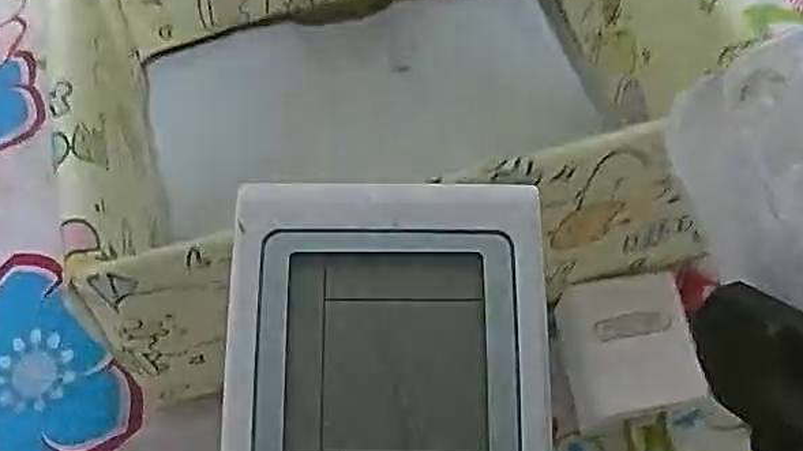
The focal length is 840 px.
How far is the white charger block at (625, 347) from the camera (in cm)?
27.4
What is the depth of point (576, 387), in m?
0.27
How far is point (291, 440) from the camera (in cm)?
10.6
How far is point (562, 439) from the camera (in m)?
0.27
